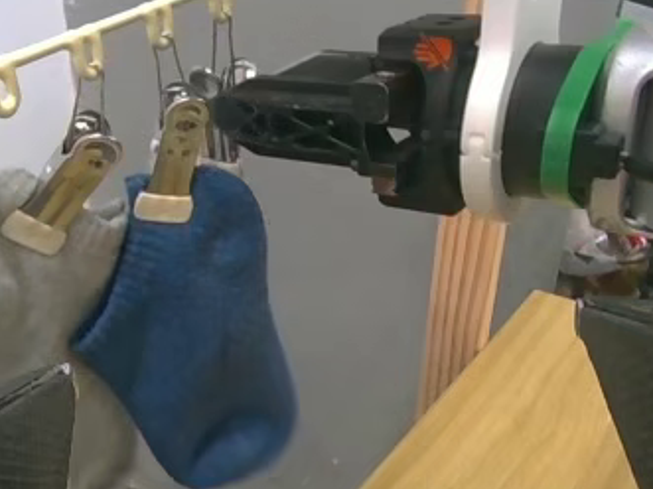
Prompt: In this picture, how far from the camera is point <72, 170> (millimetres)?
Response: ~232 millimeters

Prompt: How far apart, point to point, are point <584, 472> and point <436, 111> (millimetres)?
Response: ~296 millimeters

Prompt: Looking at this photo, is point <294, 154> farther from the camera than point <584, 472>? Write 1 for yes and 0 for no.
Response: 0

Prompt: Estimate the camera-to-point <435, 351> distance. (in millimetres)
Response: ~550 millimeters

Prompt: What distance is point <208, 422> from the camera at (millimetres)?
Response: ~306 millimeters

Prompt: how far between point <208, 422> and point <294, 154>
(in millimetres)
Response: ~117 millimeters

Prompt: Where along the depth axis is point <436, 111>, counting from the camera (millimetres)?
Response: ~244 millimeters

